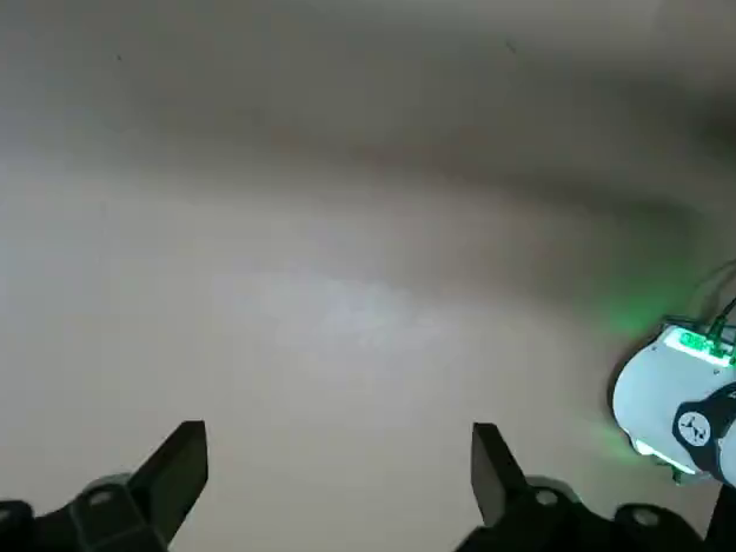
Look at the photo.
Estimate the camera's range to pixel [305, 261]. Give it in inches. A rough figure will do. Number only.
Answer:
20
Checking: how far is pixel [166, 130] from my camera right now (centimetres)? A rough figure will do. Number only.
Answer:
44
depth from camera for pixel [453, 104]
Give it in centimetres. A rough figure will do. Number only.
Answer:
50
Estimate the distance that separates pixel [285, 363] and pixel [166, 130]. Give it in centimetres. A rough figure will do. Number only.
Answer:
27
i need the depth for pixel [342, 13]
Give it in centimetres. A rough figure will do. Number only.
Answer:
46
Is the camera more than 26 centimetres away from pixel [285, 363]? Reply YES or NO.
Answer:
YES.
